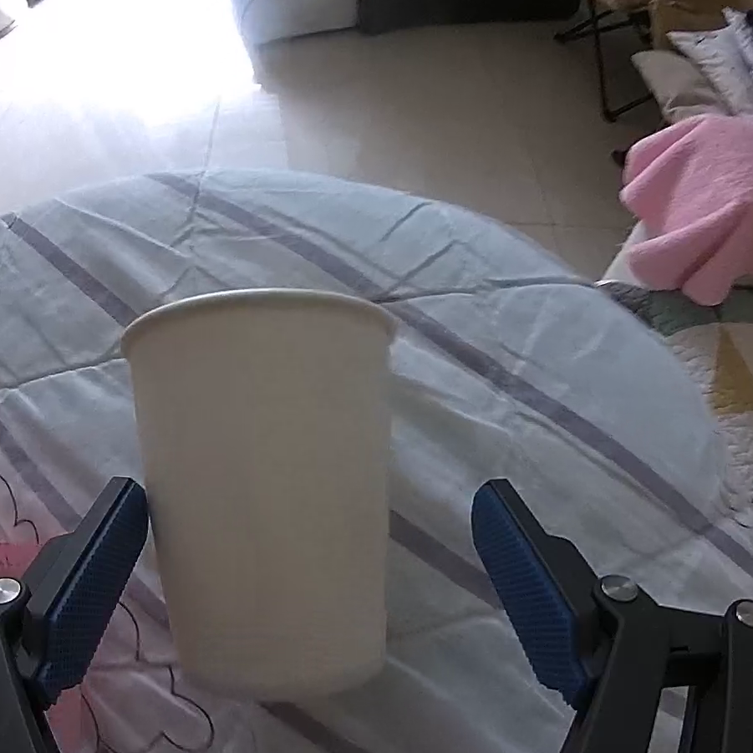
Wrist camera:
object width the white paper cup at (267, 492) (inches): 2
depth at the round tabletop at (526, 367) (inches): 6
